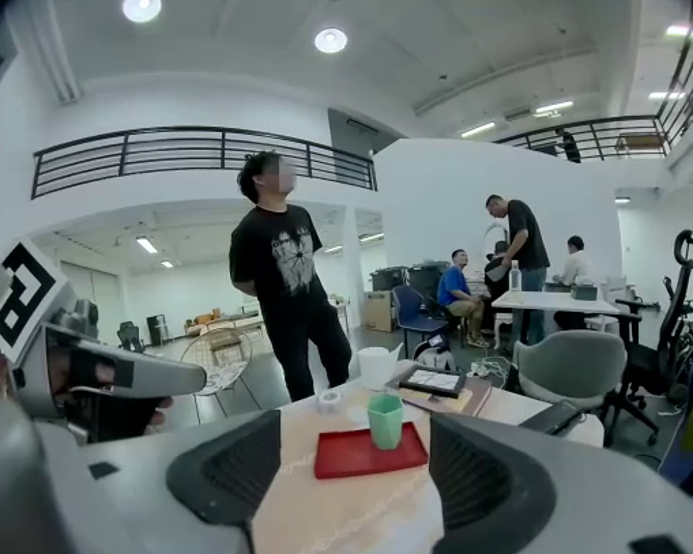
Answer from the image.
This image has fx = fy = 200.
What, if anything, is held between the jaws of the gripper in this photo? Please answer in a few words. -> Nothing
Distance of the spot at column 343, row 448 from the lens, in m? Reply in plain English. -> In camera coordinates, the spot at column 343, row 448 has a depth of 0.30 meters.
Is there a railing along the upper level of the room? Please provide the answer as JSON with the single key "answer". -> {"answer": "yes"}
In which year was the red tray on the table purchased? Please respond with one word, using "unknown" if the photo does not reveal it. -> Unknown
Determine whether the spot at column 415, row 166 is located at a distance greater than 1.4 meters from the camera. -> yes
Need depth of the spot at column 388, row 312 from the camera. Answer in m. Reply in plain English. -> The picture puts the spot at column 388, row 312 at a depth of 3.08 meters.
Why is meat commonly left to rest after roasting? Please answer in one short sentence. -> Resting helps the meat retain its juices when it is carved.
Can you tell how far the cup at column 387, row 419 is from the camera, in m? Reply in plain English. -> The cup at column 387, row 419 is at a depth of 0.28 meters.
